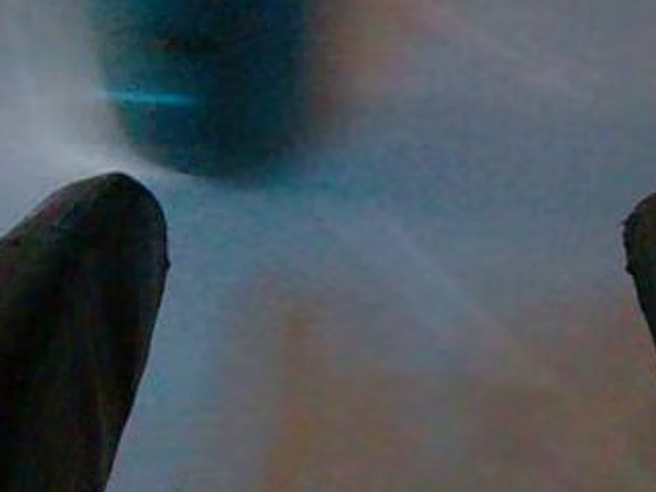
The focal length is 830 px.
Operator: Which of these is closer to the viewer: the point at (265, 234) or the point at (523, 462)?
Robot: the point at (523, 462)
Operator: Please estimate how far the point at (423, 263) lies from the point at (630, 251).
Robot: 9.2 cm
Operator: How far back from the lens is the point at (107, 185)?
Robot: 9.5 cm
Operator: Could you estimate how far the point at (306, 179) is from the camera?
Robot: 22.3 cm
